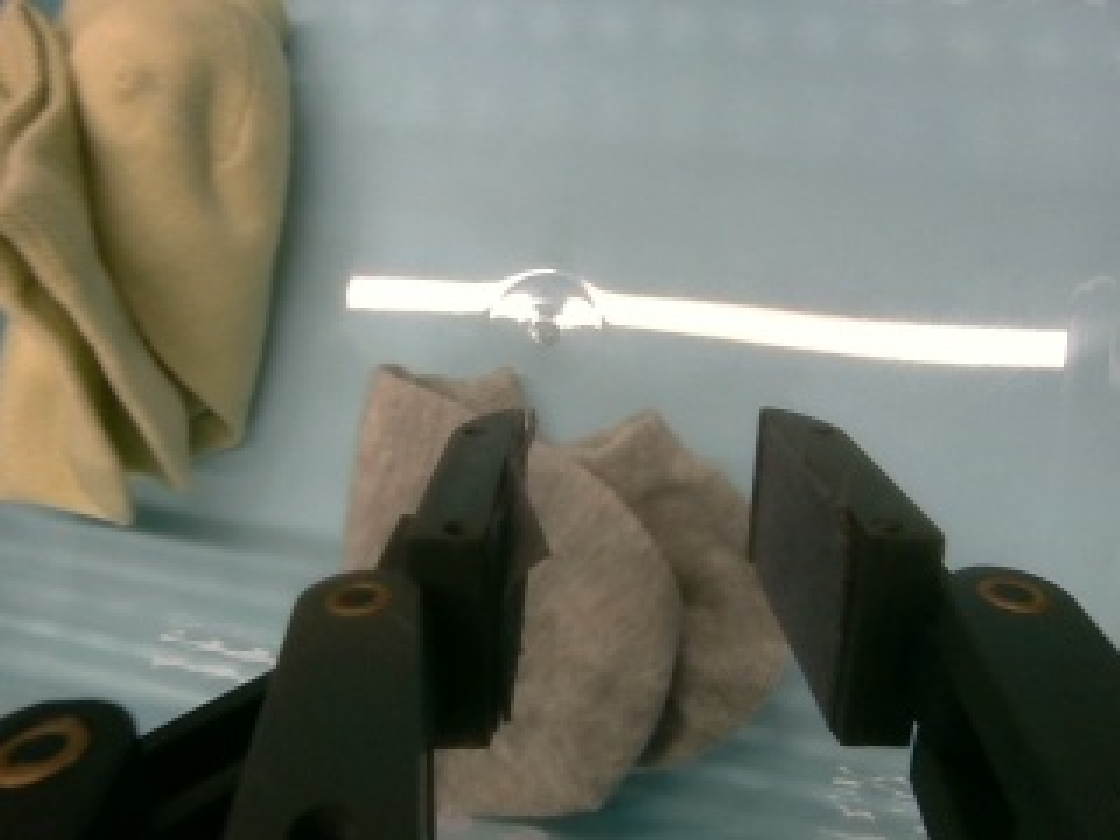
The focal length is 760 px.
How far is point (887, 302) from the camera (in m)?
0.15
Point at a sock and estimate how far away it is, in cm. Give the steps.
Location: (691, 509)
Opposite edges: (643, 414), (723, 733)
Span in the image = √((723 − 643)² + (733 − 414)²) = 329 px
True span ≈ 6.2 cm
Distance = focal length × true span / span in the image = 760 × 6.2 / 329 = 14.3 cm
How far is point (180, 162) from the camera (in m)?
0.14
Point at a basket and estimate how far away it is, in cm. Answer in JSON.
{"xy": [992, 166], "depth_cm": 14.9}
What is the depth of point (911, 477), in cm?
14.9
